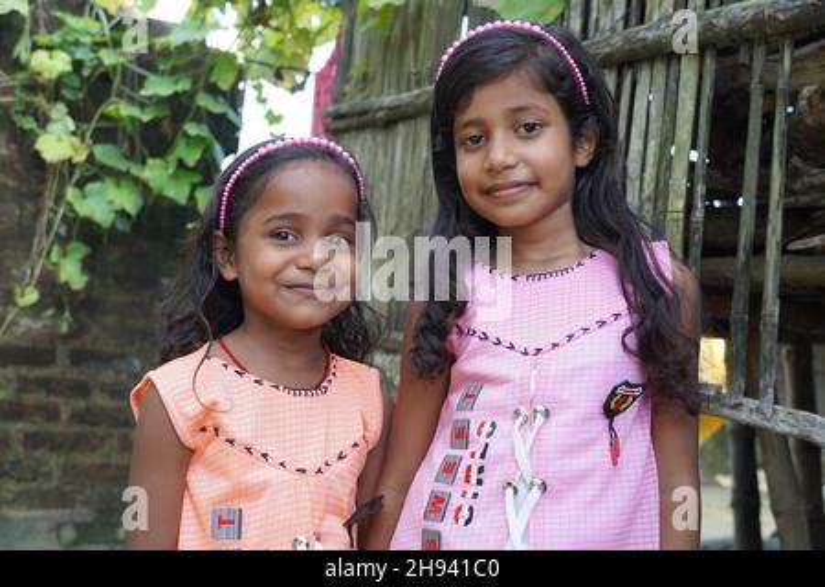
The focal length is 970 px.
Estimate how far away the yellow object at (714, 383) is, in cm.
264.4
